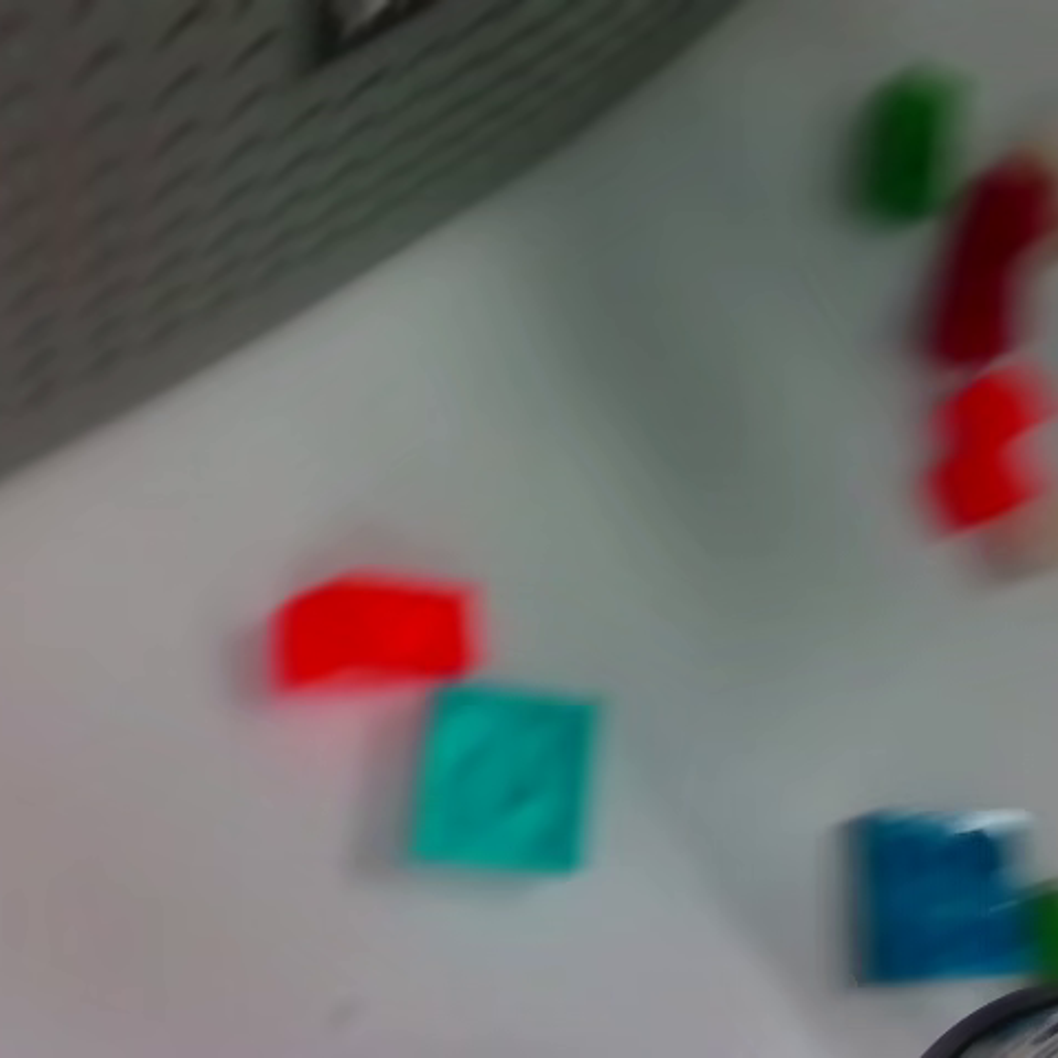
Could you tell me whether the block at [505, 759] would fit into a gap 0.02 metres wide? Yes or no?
no
